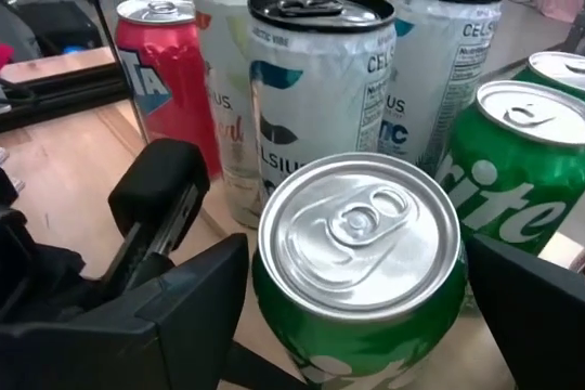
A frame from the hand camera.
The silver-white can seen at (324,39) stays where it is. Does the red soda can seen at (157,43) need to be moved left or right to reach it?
right
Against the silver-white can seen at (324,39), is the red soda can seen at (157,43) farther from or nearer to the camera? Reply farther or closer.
farther
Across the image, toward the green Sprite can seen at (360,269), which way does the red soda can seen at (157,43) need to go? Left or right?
right
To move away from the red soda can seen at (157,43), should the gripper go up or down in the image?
down
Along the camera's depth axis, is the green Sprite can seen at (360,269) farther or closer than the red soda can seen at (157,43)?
closer
